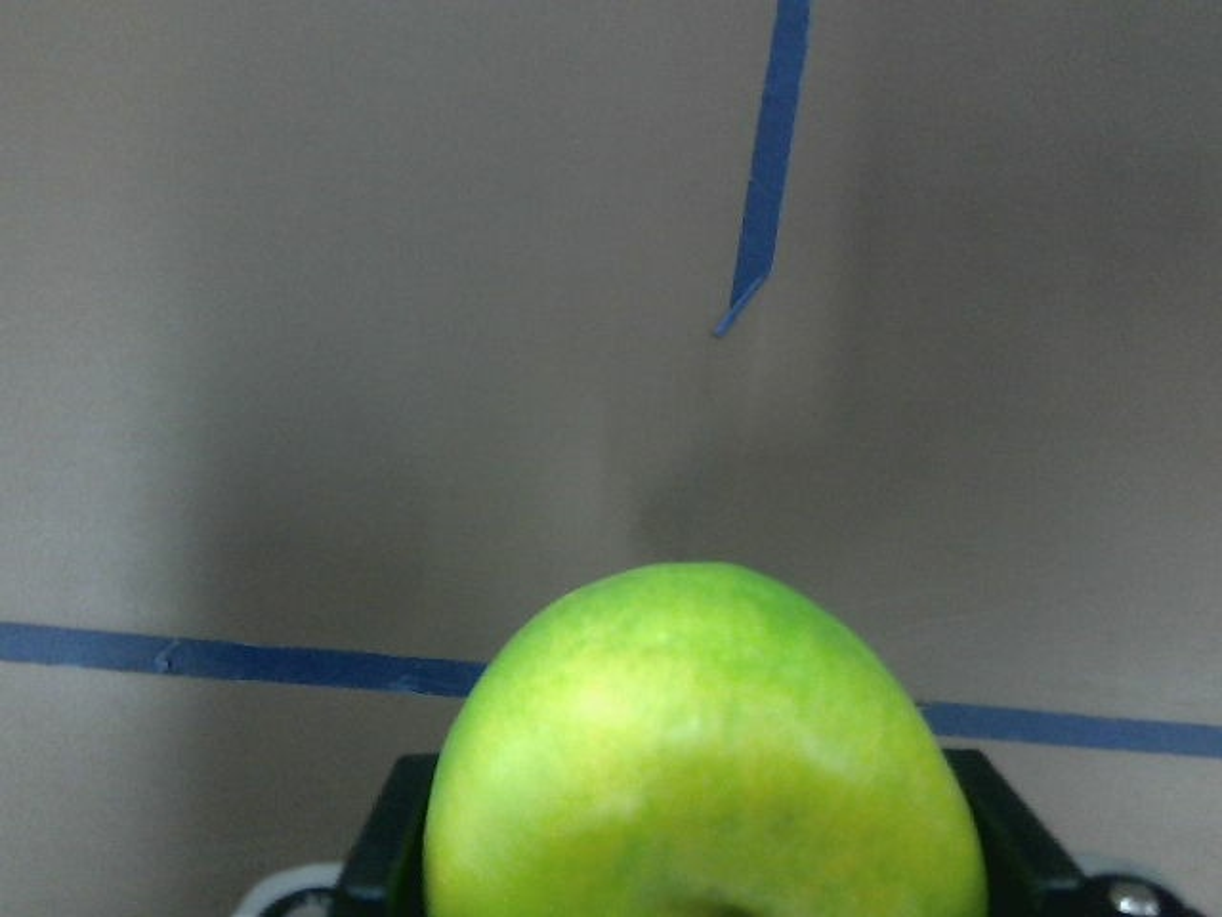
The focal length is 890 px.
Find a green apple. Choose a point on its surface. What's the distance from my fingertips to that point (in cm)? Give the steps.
Where the fingertips would meet: at (684, 779), depth: about 16.0 cm
Green apple: at (684, 744), depth: about 12.0 cm
Forward = object depth - fingertip depth = 12.0 - 16.0 = -4.0 cm
Right of the fingertips: about -0.3 cm
Down from the fingertips: about -1.9 cm
Total distance = sqrt(forward^2 + right^2 + down^2) = sqrt((-4.0)^2 + (-0.3)^2 + (-1.9)^2) = 4.4 cm
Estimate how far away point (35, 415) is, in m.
0.22
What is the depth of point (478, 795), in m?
0.12
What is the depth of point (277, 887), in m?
0.23
